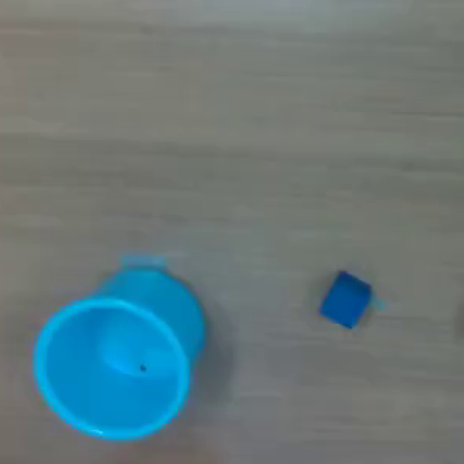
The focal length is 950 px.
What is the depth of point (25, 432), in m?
0.708
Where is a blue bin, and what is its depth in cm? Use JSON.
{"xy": [114, 354], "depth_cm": 67.2}
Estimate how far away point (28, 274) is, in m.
0.669
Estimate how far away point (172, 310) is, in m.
0.612
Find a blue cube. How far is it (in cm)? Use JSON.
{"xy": [349, 295], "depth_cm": 62.3}
